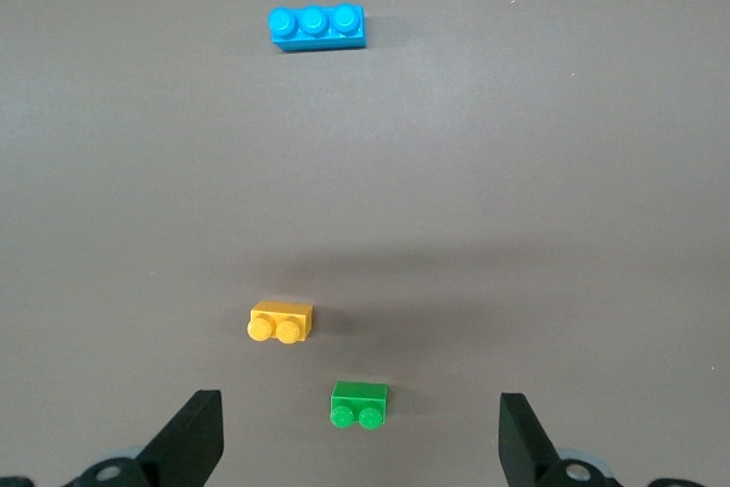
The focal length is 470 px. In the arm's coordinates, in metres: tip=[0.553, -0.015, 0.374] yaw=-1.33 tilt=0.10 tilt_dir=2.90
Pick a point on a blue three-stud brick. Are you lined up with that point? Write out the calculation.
Blue three-stud brick: at (312, 28)
Going straight down, the gripper lands at: (398, 222)
Error right in the image ≈ -0.079 m
Error up in the image ≈ 0.202 m
Image right, in the arm's axes = (cos(yaw), sin(yaw)) = (cos(-1.33), sin(-1.33)) = (0.238, -0.971)
Image up, in the arm's axes = (-sin(yaw), cos(yaw)) = (0.971, 0.238)
Move = error right × image right + error up × image up = -0.079 × (0.238, -0.971) + 0.202 × (0.971, 0.238) = (0.177, 0.125) m
New position = tip + move = (0.553, -0.015) + (0.177, 0.125) = (0.730, 0.110) m
Length of the move = √(0.177² + 0.125²) = 0.217 m
Lined up (within 0.02 m)? 0.217 ≥ 0.02, so no
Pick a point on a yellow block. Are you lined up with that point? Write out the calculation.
Yellow block: at (282, 320)
Going straight down, the gripper lands at: (398, 222)
Error right in the image ≈ -0.127 m
Error up in the image ≈ -0.099 m
Image right, in the arm's axes = (cos(yaw), sin(yaw)) = (cos(-1.33), sin(-1.33)) = (0.238, -0.971)
Image up, in the arm's axes = (-sin(yaw), cos(yaw)) = (0.971, 0.238)
Move = error right × image right + error up × image up = -0.127 × (0.238, -0.971) + (-0.099) × (0.971, 0.238) = (-0.126, 0.100) m
New position = tip + move = (0.553, -0.015) + (-0.126, 0.100) = (0.427, 0.085) m
Length of the move = √((-0.126)² + 0.100²) = 0.161 m
Lined up (within 0.02 m)? 0.161 ≥ 0.02, so no
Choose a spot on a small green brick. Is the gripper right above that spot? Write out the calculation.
Small green brick: at (355, 402)
Going straight down, the gripper lands at: (398, 222)
Error right in the image ≈ -0.051 m
Error up in the image ≈ -0.198 m
Image right, in the arm's axes = (cos(yaw), sin(yaw)) = (cos(-1.33), sin(-1.33)) = (0.238, -0.971)
Image up, in the arm's axes = (-sin(yaw), cos(yaw)) = (0.971, 0.238)
Move = error right × image right + error up × image up = -0.051 × (0.238, -0.971) + (-0.198) × (0.971, 0.238) = (-0.204, 0.002) m
New position = tip + move = (0.553, -0.015) + (-0.204, 0.002) = (0.349, -0.013) m
Length of the move = √((-0.204)² + 0.002²) = 0.204 m
Lined up (within 0.02 m)? 0.204 ≥ 0.02, so no
